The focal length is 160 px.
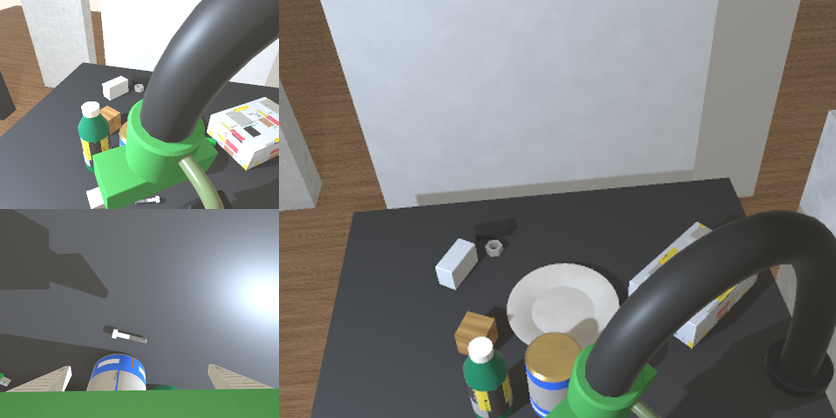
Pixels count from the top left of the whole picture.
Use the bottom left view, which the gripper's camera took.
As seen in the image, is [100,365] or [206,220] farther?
[100,365]

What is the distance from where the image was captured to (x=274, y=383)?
252mm

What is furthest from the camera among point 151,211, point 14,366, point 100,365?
point 14,366

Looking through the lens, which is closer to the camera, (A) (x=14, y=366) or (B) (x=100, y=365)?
(B) (x=100, y=365)

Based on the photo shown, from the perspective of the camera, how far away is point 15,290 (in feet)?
0.589

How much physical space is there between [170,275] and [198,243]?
0.040 m

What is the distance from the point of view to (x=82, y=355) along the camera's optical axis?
222mm

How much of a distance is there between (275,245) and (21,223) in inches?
9.56

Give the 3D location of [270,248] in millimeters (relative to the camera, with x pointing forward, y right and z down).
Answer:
(162, 129, -65)

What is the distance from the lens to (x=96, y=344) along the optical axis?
0.702ft

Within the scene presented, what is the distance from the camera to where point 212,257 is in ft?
0.544

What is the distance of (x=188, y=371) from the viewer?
23.8cm

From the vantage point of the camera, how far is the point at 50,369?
23.4cm

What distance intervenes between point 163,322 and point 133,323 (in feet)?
0.122

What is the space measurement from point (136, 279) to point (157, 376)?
0.150 m

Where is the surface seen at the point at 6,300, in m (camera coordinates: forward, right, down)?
(0.185, -0.151, -0.015)

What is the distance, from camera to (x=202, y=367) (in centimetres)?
23.5

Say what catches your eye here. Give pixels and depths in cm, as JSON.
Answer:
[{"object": "can", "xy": [118, 374], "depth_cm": 18.6}, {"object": "bolt", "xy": [127, 336], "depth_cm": 19.9}]
